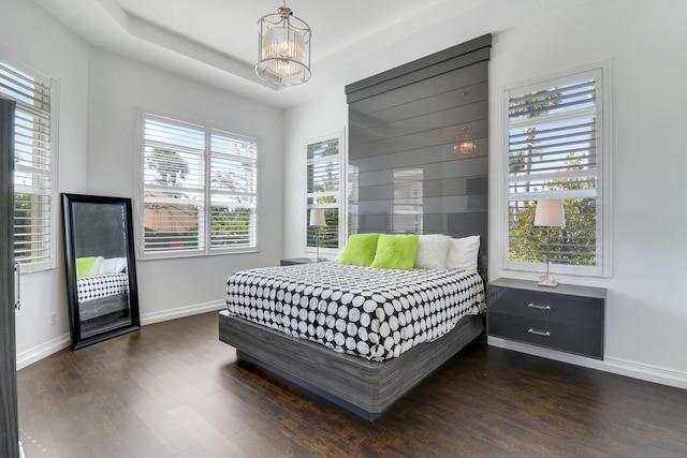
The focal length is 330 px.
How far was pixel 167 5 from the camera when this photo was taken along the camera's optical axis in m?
3.07

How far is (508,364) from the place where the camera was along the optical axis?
2807mm

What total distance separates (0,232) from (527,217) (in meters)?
3.52

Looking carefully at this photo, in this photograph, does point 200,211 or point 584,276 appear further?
point 200,211

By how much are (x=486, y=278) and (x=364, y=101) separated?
2689 mm

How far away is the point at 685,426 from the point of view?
6.33 ft

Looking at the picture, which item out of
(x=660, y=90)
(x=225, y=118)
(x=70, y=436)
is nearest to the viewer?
(x=70, y=436)

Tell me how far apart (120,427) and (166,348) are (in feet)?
4.16

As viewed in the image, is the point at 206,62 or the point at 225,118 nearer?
the point at 206,62

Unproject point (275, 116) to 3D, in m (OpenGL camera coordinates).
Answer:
(-1.10, 1.82, -5.30)

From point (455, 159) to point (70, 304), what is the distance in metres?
4.08

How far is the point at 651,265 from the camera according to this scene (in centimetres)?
251

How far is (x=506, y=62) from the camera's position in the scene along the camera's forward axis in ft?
10.5

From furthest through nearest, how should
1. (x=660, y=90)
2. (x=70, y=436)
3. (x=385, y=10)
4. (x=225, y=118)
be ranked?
(x=225, y=118) → (x=385, y=10) → (x=660, y=90) → (x=70, y=436)

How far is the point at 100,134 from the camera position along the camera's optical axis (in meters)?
3.51

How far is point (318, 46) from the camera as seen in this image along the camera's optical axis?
3850 millimetres

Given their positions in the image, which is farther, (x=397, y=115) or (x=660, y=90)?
(x=397, y=115)

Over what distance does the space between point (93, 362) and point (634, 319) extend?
4.42m

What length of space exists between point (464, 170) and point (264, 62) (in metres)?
2.21

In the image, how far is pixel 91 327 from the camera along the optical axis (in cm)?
326

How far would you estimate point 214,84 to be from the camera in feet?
14.4

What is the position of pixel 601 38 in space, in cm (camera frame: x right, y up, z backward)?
(213, 158, -271)

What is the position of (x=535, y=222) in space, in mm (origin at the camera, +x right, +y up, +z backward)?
(1594, 54, -2727)
